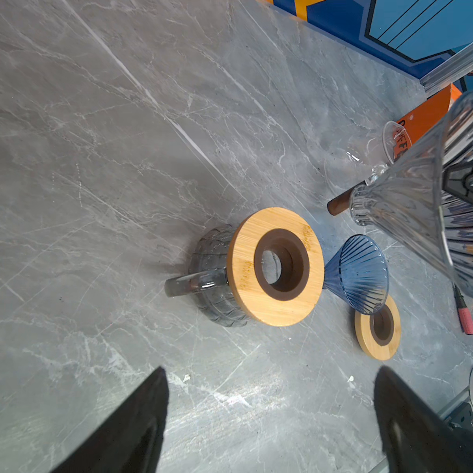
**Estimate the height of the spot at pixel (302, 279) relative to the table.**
Its height is 4.3 in.

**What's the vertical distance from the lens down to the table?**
The camera is at 12.0 in.

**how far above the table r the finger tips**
The drop is 8.5 in.

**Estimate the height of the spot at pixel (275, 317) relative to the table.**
It's 4.3 in up.

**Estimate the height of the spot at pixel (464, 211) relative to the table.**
Its height is 8.7 in.

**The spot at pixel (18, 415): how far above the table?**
It's 0.0 in up.

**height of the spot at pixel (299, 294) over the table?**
It's 4.3 in up.

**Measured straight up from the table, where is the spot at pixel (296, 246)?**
Its height is 4.3 in.

